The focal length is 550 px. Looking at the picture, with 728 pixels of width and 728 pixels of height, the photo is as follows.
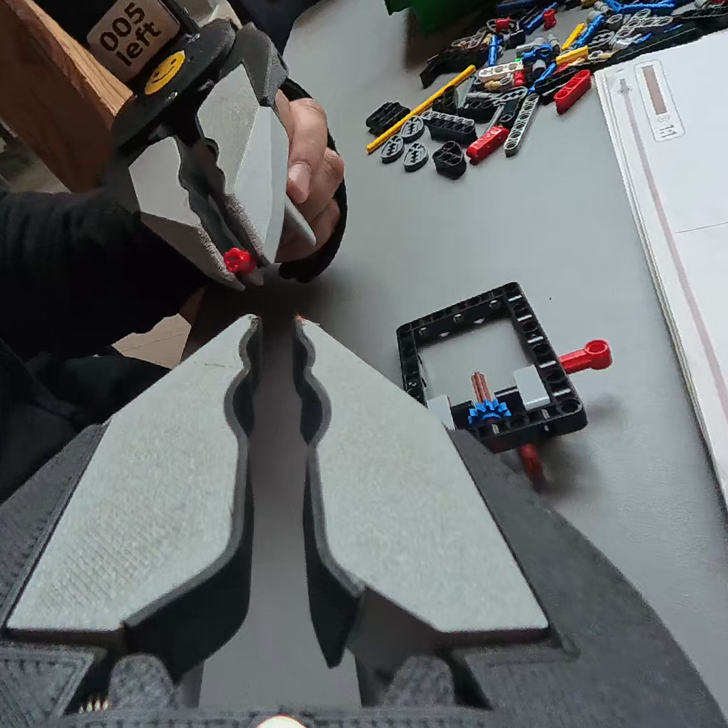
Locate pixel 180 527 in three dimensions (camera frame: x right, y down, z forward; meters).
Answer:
(-0.026, 0.023, 0.073)

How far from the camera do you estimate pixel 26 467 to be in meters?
0.284

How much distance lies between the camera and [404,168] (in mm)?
357

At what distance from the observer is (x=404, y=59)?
44.7 centimetres

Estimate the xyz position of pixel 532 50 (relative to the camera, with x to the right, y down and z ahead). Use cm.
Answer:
(9.7, -18.9, 35.7)

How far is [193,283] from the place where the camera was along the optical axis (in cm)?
36.3

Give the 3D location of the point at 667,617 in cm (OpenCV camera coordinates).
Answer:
(8.2, 7.1, 16.6)

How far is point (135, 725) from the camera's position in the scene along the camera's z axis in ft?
0.157

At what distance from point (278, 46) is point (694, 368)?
1.052m

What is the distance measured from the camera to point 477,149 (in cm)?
32.2

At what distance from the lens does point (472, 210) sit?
306mm

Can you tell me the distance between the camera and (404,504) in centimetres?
8.2

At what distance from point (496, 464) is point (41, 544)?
0.070m

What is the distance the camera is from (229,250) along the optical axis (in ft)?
0.537
